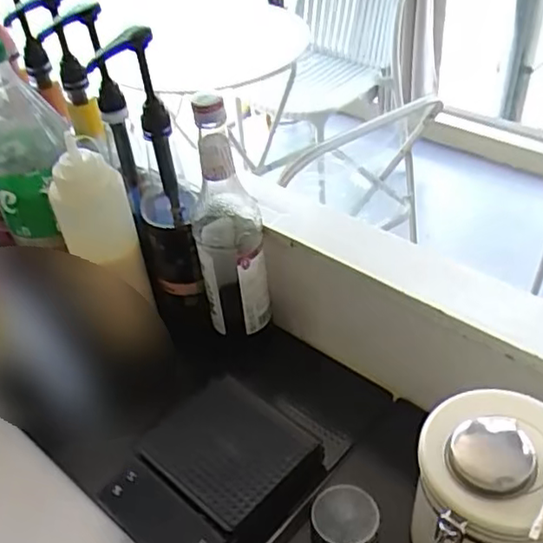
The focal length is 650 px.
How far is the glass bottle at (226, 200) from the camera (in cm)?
70.8
